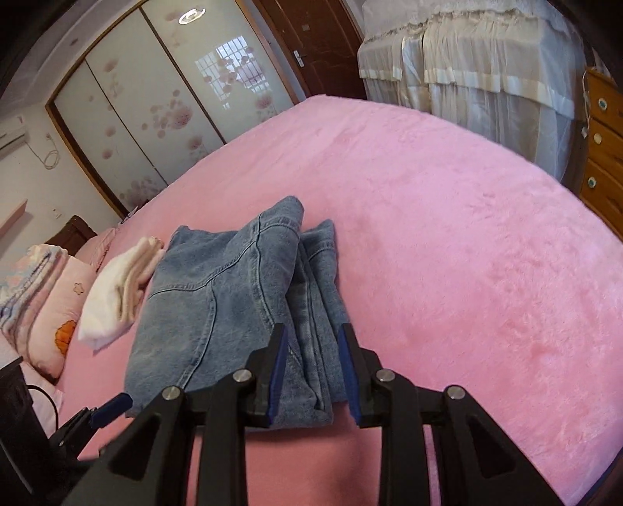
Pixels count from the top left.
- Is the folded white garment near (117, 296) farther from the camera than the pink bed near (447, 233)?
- Yes.
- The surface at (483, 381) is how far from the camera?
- Looks like 12.4 cm.
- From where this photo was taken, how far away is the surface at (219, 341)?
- Maybe 21.4 cm.
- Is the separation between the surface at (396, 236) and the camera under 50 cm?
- Yes.
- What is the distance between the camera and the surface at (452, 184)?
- It's 25.6 cm away.
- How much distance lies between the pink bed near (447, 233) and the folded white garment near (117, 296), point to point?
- ~58.4 cm
